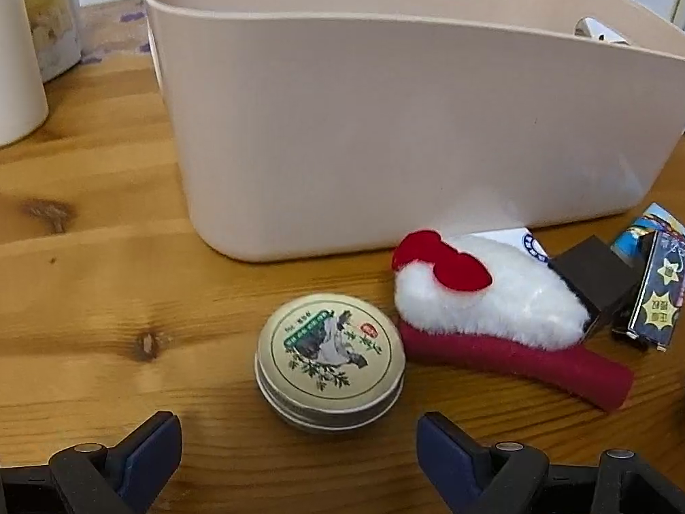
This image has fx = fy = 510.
**Question:** Tell me which of the round tin at (x=330, y=352) and the beige plastic bin at (x=360, y=88) is more distant from the lens.
**Answer:** the round tin

**Question:** Would the round tin at (x=330, y=352) go between two walls 9 cm apart? (yes/no)
**Answer:** yes

